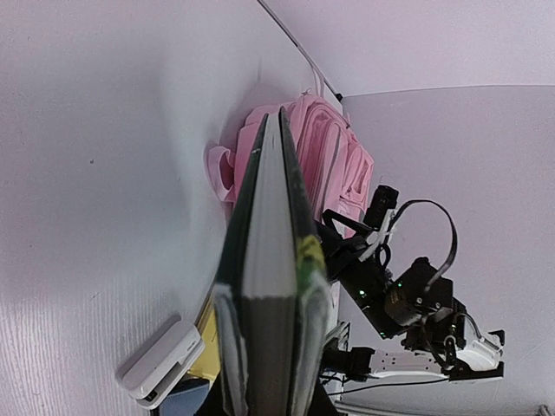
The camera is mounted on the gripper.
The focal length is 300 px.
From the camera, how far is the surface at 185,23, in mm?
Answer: 313 mm, roughly.
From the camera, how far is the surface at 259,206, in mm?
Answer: 65 mm, roughly.
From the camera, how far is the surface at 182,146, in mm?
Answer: 319 mm, roughly.
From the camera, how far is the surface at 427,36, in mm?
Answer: 566 mm, roughly.
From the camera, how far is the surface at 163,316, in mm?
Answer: 286 mm, roughly.
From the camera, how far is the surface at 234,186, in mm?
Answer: 369 mm, roughly.
